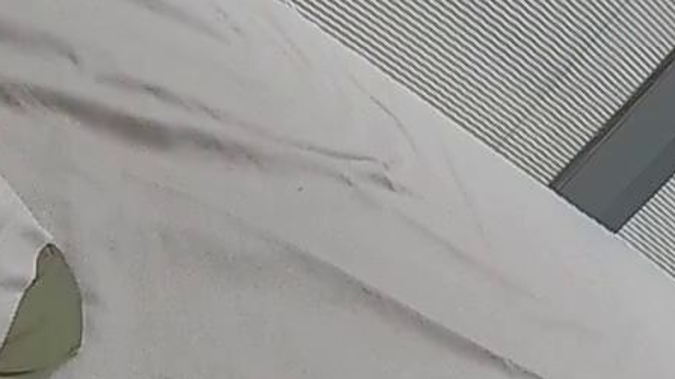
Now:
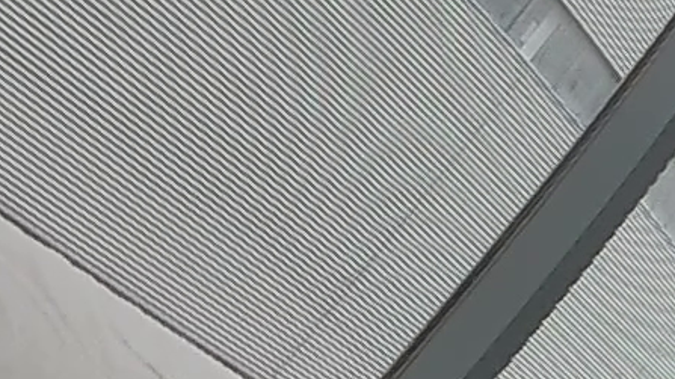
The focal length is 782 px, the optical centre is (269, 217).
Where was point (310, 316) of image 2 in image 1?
[526, 73]
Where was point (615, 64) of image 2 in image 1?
out of view
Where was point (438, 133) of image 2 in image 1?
out of view
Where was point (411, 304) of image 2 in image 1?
[625, 65]
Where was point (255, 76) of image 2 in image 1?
out of view
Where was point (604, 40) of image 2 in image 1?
out of view
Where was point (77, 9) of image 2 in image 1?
out of view
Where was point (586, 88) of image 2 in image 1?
out of view
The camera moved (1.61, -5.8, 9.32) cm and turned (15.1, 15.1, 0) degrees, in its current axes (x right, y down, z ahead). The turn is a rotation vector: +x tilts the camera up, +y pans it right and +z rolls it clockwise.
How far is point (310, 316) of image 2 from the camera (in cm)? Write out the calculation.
Match in image 1: (526, 73)
Lens distortion: too large to triangulate
Depth by eye ~ 137.0 cm
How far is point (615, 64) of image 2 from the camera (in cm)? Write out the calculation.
Match in image 1: out of view, so can't triangulate
Depth by eye ~ 143.4 cm
